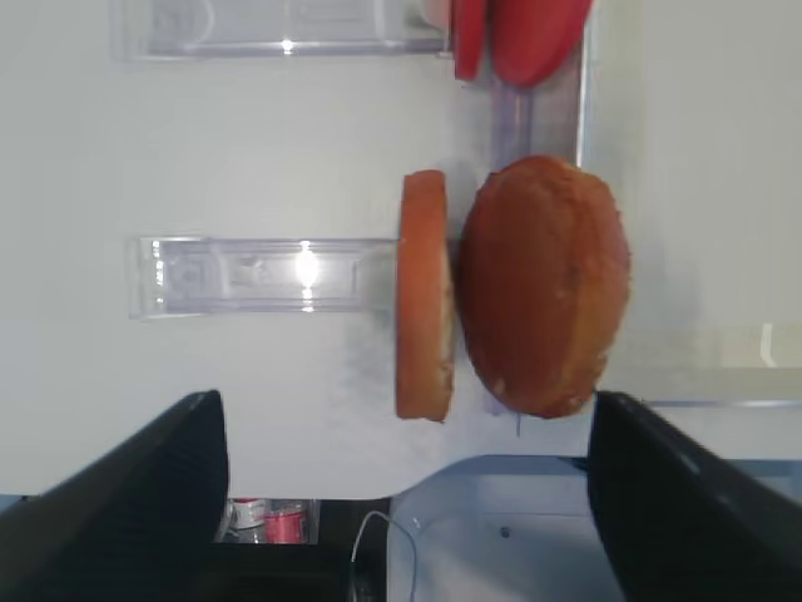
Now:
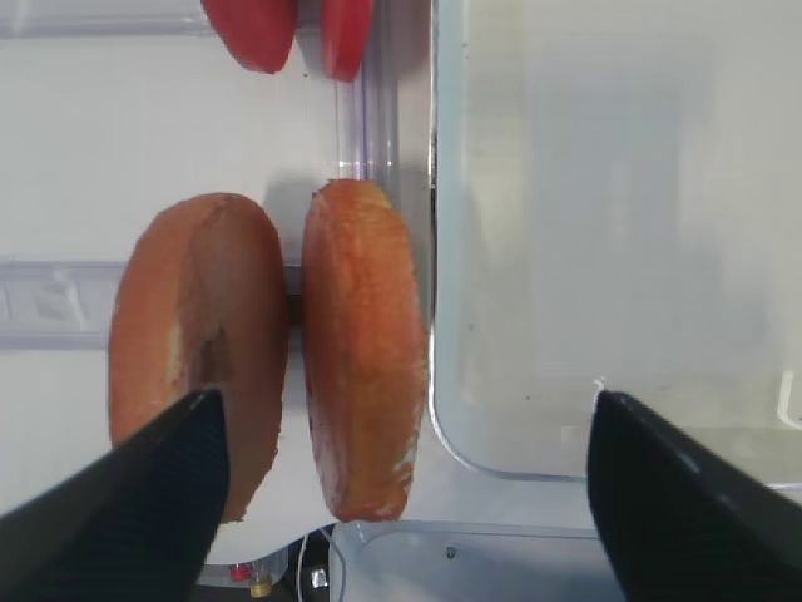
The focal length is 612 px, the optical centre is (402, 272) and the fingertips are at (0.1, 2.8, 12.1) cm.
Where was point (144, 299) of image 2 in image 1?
[422, 233]
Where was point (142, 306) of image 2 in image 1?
[421, 238]
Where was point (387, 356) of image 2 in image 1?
[606, 268]
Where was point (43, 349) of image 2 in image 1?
[230, 312]
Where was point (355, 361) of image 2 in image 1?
[583, 272]
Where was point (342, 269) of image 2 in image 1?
[563, 211]
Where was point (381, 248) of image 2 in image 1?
[593, 196]
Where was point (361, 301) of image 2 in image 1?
[585, 231]
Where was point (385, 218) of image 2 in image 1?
[589, 178]
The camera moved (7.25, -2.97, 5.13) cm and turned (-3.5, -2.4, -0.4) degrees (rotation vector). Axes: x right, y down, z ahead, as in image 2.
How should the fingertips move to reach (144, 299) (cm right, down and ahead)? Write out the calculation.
Match in image 1: (422, 233)
Lens distortion: small
Corrected for the turn = (422, 233) rotated by (3.5, 2.4, 0.4) degrees = (448, 195)
Shift in x = 448 - 144 = 304 px
Pixels from centre = 448 - 402 = 46 px
Depth = (focal length * move right - pixels from centre * move ahead) / shift = (612 * 7.25 - 46 * 5.13) / 304 = (4437 - 235.98) / 304 = 4201.02 / 304 = 13.8 cm
Right of the camera = (x - centre x) * depth / focal length = (144 - 402) * 13.8 / 612 = -5.8 cm
Down from the camera = (y - centre y) * depth / focal length = (299 - 272) * 13.8 / 612 = 0.6 cm
From the fingertips = (right, down, depth) - fingertips = (-5.8, 0.6, 13.8) - (0.1, 2.8, 12.1) = (-5.9, -2.2, 1.7) cm
Between the fingers? no
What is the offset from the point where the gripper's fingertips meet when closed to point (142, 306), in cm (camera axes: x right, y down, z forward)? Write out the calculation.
Match in image 1: (421, 238)
Lens distortion: small
Corrected for the turn = (421, 238) rotated by (3.5, 2.4, 0.4) degrees = (447, 200)
Shift in x = 447 - 142 = 305 px
Pixels from centre = 447 - 402 = 45 px
Depth = (focal length * move right - pixels from centre * move ahead) / shift = (612 * 7.25 - 45 * 5.13) / 305 = (4437 - 230.85) / 305 = 4206.15 / 305 = 13.8 cm
Right of the camera = (x - centre x) * depth / focal length = (142 - 402) * 13.8 / 612 = -5.9 cm
Down from the camera = (y - centre y) * depth / focal length = (306 - 272) * 13.8 / 612 = 0.8 cm
From the fingertips = (right, down, depth) - fingertips = (-5.9, 0.8, 13.8) - (0.1, 2.8, 12.1) = (-6.0, -2.0, 1.7) cm
Between the fingers? no
